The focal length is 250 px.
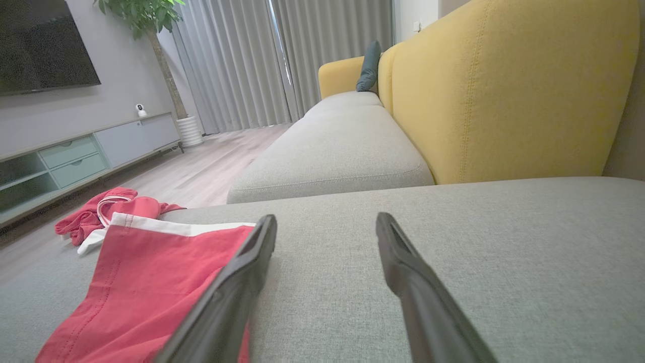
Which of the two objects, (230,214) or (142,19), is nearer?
(230,214)

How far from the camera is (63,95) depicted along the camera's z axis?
6.870 feet

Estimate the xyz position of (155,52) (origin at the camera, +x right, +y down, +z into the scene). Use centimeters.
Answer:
(-201.1, -179.7, 291.6)

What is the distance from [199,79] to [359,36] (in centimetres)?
242.5

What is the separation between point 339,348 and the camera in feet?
0.621

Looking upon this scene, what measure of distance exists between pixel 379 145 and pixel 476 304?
1.941 feet

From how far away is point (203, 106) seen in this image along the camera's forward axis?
3.909 m

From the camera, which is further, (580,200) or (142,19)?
(142,19)

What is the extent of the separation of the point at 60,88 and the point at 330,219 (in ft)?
9.733

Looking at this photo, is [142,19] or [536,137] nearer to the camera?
[536,137]

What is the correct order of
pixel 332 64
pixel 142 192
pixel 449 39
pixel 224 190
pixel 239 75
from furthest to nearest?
pixel 239 75 → pixel 332 64 → pixel 142 192 → pixel 224 190 → pixel 449 39

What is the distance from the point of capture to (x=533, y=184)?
0.379 meters

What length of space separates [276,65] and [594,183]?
12.665 ft

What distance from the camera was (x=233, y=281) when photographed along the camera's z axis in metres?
0.075

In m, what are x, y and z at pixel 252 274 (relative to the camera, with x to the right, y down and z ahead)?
(-0.023, 0.024, 0.081)

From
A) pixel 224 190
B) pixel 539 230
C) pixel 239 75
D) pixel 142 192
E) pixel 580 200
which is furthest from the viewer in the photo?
pixel 239 75

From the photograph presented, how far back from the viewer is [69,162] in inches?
71.83

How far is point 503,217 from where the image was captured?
30.1 centimetres

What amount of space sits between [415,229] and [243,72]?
4.040 meters

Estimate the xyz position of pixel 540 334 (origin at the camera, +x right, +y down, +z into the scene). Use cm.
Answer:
(15.8, 9.6, 17.3)

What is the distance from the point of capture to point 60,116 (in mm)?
2072

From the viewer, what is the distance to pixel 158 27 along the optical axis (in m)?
2.770

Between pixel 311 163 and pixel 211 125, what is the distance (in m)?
3.955
